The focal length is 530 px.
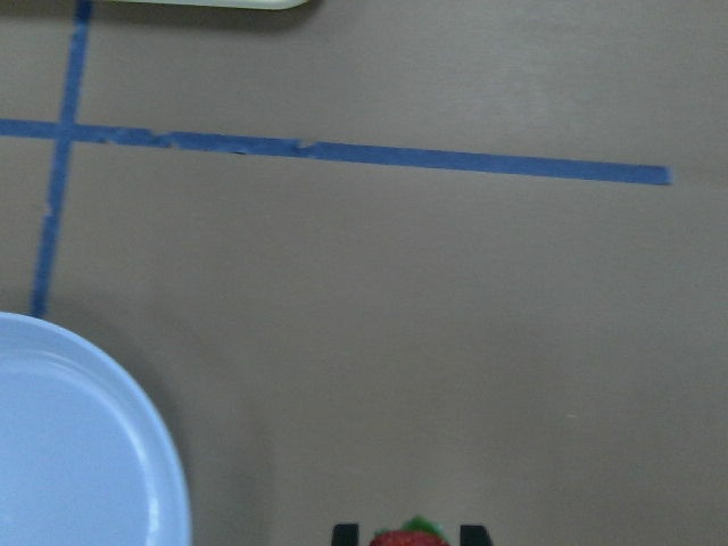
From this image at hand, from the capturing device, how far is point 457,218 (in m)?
0.273

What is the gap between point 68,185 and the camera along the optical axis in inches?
11.29

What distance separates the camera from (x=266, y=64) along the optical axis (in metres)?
0.289

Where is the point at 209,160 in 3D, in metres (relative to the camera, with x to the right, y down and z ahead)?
(-0.084, -0.060, 0.284)

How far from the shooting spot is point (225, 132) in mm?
286

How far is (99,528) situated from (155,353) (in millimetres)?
88

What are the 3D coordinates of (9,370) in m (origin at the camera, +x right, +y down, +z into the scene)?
(-0.184, 0.051, 0.271)

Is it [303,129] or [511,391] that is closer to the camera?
[511,391]

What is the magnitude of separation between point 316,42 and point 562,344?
0.207m

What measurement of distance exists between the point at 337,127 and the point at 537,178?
109 mm

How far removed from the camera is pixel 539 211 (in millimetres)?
271

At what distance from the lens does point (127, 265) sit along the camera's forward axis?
27.9cm

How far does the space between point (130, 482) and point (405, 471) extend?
0.448ft

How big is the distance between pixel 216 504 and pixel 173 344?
0.272ft

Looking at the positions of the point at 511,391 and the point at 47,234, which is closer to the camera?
the point at 511,391

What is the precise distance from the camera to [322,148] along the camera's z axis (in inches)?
11.07

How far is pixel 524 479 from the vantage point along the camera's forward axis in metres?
0.256

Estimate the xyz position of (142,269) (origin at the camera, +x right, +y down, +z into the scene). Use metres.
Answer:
(-0.118, -0.001, 0.278)

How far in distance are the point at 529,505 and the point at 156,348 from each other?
20.2cm

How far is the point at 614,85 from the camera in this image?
277mm

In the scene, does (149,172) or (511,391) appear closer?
(511,391)
